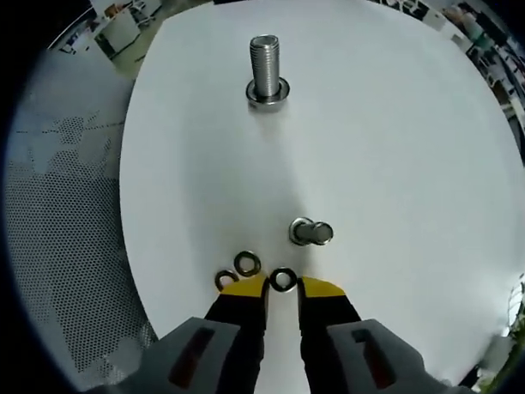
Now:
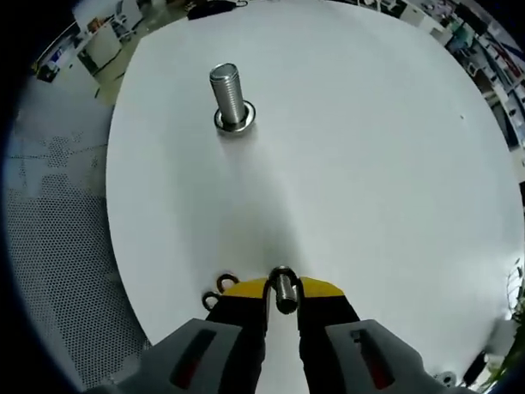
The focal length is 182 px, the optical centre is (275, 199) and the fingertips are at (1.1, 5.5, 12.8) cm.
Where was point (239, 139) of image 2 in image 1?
[269, 114]
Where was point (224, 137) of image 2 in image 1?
[254, 110]
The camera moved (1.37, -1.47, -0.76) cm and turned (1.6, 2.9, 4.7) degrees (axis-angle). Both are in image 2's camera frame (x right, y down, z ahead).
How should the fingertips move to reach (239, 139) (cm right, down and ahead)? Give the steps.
Match in image 1: (269, 114)
Lens distortion: too large to triangulate
Depth ≈ 15.5 cm
Right of the camera ≈ -3.2 cm
Down from the camera ≈ -5.3 cm
From the fingertips = (right, down, depth) - fingertips = (-3.2, -5.3, 15.5) - (1.1, 5.5, 12.8) = (-4.3, -10.8, 2.7) cm
If I closed now, would that point be between the fingertips? no
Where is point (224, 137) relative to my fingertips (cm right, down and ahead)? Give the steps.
Match in image 1: (254, 110)
Lens distortion: too large to triangulate
Depth ≈ 15.4 cm
Right of the camera ≈ -4.6 cm
Down from the camera ≈ -5.6 cm
From the fingertips = (right, down, depth) - fingertips = (-4.6, -5.6, 15.4) - (1.1, 5.5, 12.8) = (-5.7, -11.1, 2.6) cm
If I closed now, would that point be between the fingertips? no
